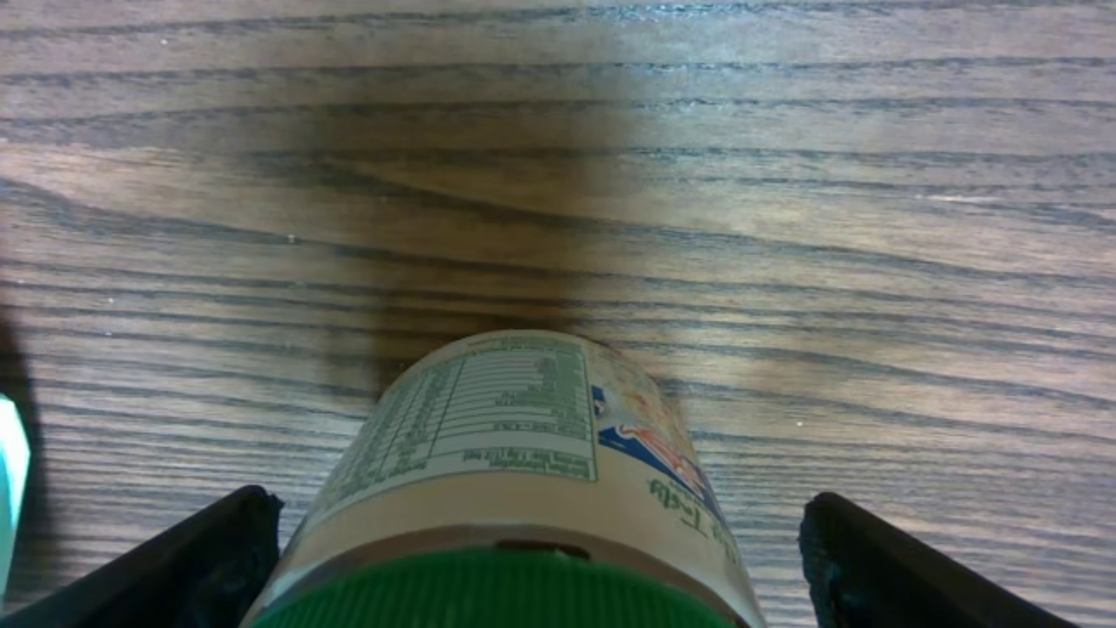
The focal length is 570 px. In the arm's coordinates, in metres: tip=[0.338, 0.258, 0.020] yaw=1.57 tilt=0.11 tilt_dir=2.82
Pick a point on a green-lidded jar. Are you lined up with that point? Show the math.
Green-lidded jar: pixel (513, 511)
Going straight down, the gripper lands at: (548, 439)
Offset right in the image ≈ -0.005 m
Offset up in the image ≈ 0.026 m (measured parallel to the ground, though from here the point appears below the landing spot)
Image right, in the arm's axes = (cos(yaw), sin(yaw)) = (cos(1.57), sin(1.57)) = (0.001, 1.000)
Image up, in the arm's axes = (-sin(yaw), cos(yaw)) = (-1.000, 0.001)
Move = offset right × image right + offset up × image up = -0.005 × (0.001, 1.000) + 0.026 × (-1.000, 0.001) = (-0.026, -0.005) m
New position = tip + move = (0.338, 0.258) + (-0.026, -0.005) = (0.312, 0.253) m
Length of the move = √((-0.026)² + (-0.005)²) = 0.026 m
Lined up (within 0.02 m)? 0.026 ≥ 0.02, so no
